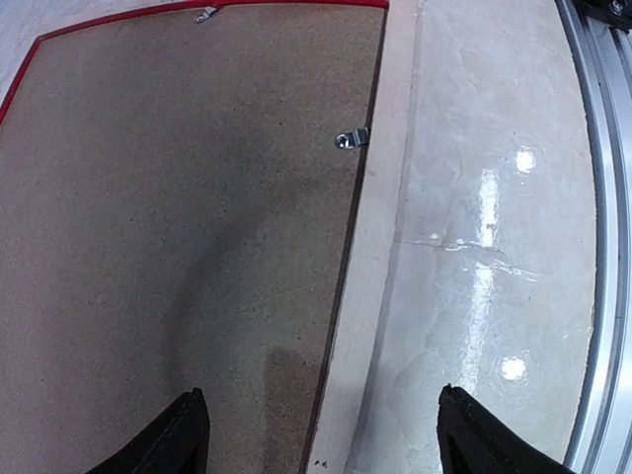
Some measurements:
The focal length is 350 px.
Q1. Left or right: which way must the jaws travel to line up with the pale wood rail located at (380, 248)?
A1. Pretty sure it's right.

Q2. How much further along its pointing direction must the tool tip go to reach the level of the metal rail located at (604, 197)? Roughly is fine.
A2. Close to 8 centimetres.

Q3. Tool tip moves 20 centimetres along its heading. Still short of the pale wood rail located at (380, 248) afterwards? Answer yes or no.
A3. no

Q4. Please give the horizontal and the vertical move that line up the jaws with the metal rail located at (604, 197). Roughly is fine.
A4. 16 centimetres right and 4 centimetres up in the gripper frame.

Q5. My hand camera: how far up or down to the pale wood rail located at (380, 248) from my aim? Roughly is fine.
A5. A correction of 2 centimetres up.

